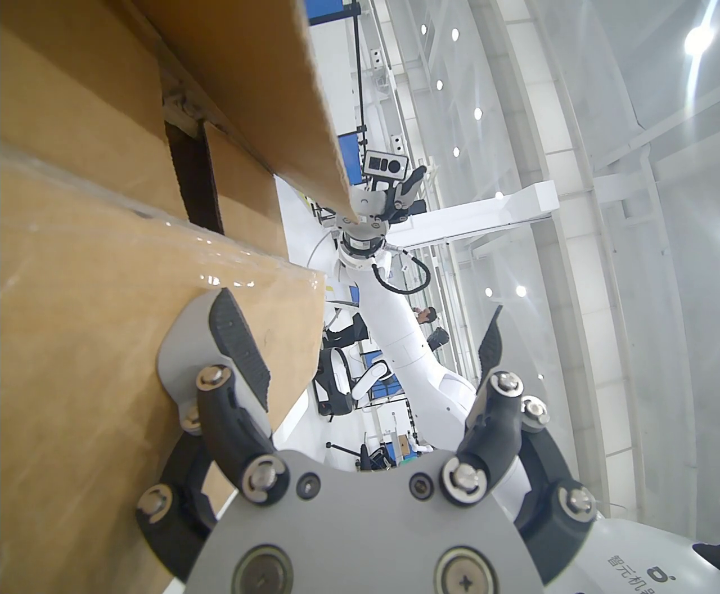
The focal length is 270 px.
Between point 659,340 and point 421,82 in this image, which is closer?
point 659,340

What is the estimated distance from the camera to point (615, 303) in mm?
5828

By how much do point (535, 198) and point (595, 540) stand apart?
7539 millimetres

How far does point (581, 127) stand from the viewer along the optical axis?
20.276ft

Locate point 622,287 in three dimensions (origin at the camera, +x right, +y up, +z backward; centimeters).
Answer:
(579.1, 21.3, -579.1)

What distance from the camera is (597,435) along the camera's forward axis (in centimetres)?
549.5

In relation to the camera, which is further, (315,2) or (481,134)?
(481,134)

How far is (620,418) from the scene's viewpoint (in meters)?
5.430

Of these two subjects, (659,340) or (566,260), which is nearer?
(659,340)

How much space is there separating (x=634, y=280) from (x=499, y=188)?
12.200 ft

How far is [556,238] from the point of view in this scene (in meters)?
6.697

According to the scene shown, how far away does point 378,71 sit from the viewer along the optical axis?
6.460 meters

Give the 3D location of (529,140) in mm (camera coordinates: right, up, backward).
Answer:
(4160, 4026, -6685)

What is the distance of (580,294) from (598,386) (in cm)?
207.5

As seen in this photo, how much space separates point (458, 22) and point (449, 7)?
42.4 cm

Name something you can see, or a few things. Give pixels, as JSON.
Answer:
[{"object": "cardboard", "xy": [112, 310]}]

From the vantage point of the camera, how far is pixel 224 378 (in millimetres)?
78

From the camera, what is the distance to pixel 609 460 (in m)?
5.327
